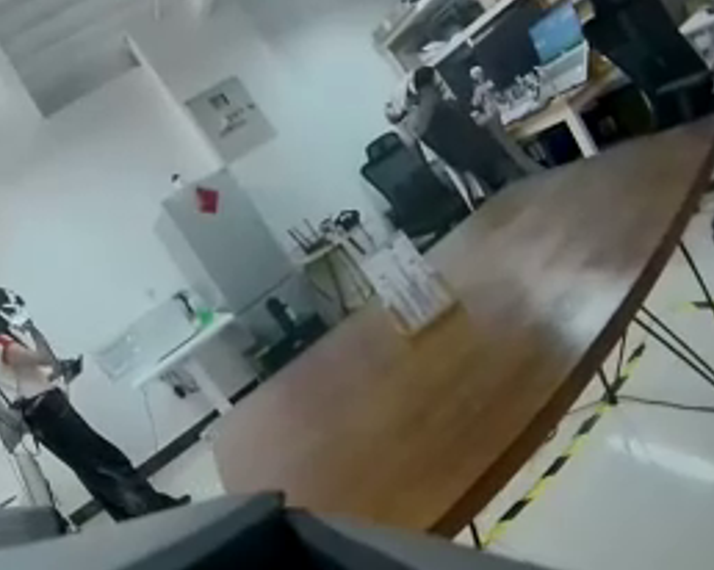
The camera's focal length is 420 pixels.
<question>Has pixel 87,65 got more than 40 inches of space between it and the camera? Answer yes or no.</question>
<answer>yes</answer>
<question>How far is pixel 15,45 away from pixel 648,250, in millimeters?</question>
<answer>3168 millimeters</answer>
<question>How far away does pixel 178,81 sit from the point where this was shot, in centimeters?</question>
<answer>271 centimeters</answer>
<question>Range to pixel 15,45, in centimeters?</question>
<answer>186 centimeters</answer>
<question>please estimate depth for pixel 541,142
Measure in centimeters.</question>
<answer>203 centimeters</answer>
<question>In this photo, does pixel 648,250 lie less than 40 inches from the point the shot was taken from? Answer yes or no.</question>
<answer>yes</answer>
